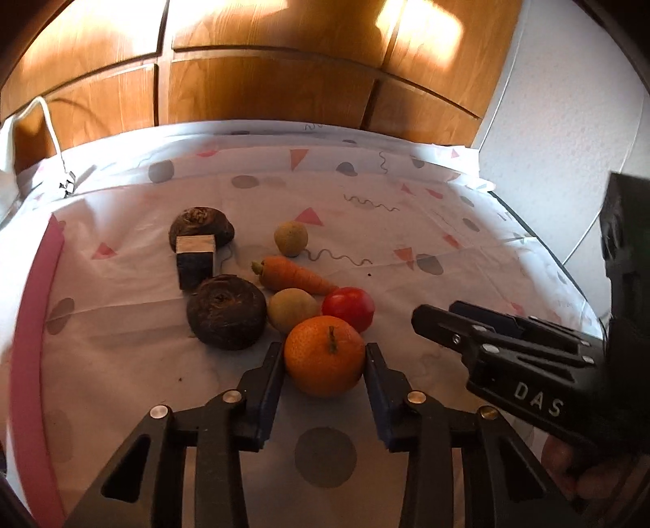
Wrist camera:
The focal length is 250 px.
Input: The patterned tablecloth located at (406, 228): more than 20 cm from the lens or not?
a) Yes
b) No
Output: a
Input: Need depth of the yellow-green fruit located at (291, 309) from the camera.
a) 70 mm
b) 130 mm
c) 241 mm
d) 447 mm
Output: b
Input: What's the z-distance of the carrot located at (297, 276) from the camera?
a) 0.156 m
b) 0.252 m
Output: a
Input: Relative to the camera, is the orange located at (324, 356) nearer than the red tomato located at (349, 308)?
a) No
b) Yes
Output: b
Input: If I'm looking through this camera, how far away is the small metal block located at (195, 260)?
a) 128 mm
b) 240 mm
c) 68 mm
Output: a
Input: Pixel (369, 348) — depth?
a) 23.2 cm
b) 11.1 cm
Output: b
